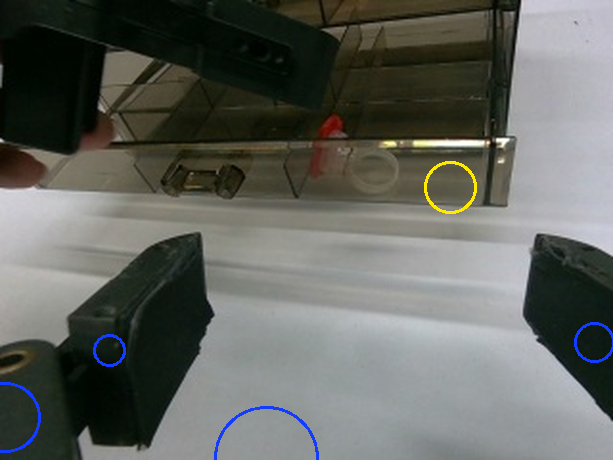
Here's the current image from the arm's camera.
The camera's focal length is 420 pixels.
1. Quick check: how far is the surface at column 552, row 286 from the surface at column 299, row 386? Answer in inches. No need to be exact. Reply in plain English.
It comes to 4 inches.
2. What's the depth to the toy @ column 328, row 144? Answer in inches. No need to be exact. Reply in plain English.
I'd estimate 6 inches.
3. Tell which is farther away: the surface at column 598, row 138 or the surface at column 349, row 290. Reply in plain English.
That would be the surface at column 598, row 138.
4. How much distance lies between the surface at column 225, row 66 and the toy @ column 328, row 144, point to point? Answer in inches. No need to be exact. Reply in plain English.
The distance is about 2 inches.
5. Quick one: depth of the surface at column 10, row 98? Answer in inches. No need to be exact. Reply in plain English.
About 4 inches from the camera.
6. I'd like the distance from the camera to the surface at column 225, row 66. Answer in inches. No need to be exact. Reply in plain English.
4 inches or so.
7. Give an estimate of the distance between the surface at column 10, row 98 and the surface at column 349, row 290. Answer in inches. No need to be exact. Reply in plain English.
Approximately 5 inches.
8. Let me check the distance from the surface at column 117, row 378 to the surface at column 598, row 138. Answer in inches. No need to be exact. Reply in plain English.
Roughly 9 inches.
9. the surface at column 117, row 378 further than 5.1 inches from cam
No.
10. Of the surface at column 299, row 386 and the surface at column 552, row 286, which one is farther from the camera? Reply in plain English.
It would be the surface at column 299, row 386.
